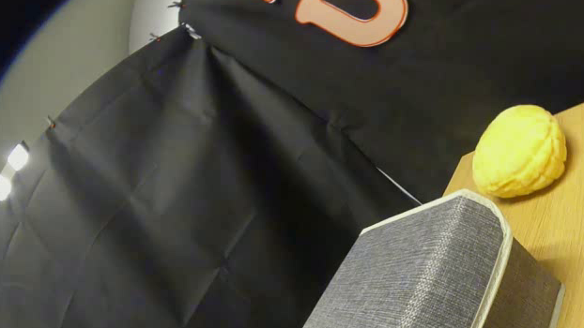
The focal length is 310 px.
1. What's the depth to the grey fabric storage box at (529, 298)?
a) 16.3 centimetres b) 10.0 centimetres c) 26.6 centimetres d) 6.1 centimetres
a
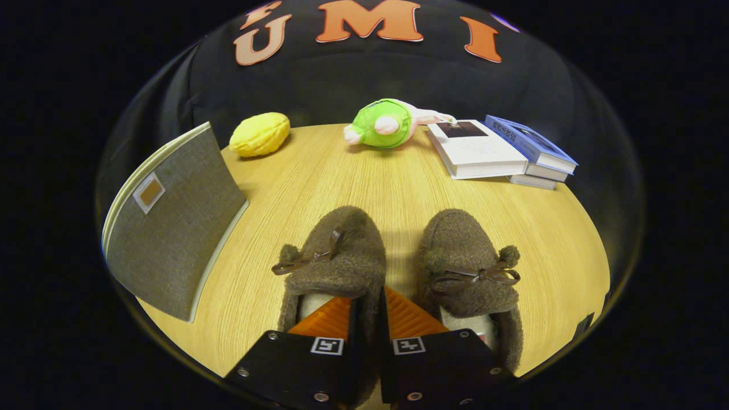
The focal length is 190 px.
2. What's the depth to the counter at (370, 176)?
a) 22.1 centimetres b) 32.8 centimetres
b
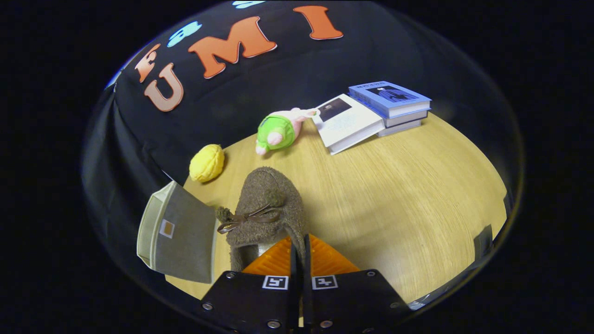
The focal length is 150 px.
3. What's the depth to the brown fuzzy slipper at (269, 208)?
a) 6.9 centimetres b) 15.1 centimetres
b
